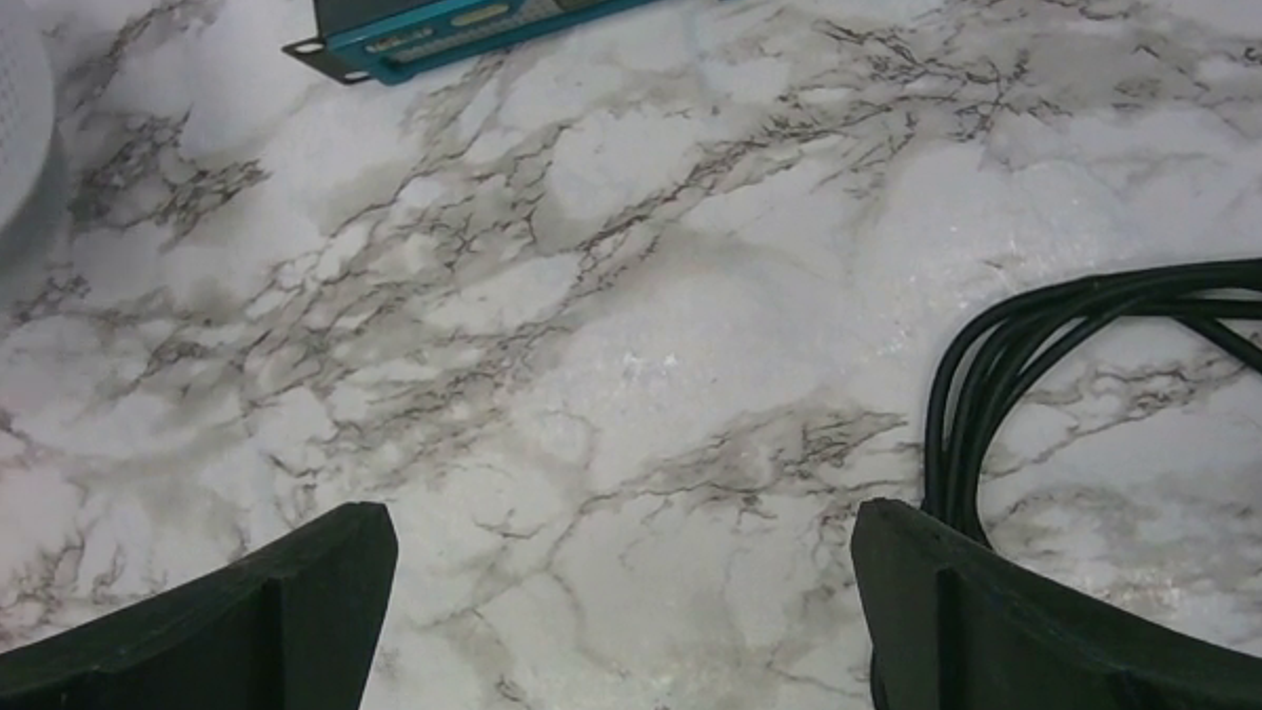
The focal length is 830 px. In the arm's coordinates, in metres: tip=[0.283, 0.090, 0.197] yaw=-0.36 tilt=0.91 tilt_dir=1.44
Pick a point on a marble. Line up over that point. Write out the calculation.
Marble: pixel (603, 298)
Where the gripper would land: (776, 464)
Gap right in the image ≈ -0.070 m
Gap up in the image ≈ 0.069 m
Image right, in the arm's axes = (cos(yaw), sin(yaw)) = (cos(-0.36), sin(-0.36)) = (0.936, -0.352)
Image up, in the arm's axes = (-sin(yaw), cos(yaw)) = (0.352, 0.936)
Move = gap right · image right + gap up · image up = -0.070 · (0.936, -0.352) + 0.069 · (0.352, 0.936) = (-0.041, 0.089) m
Target = tip + move = (0.283, 0.090) + (-0.041, 0.089) = (0.242, 0.179) m
Length of the move = √((-0.041)² + 0.089²) = 0.098 m
Already lined up (within 0.02 m)? 0.098 ≥ 0.02, so no
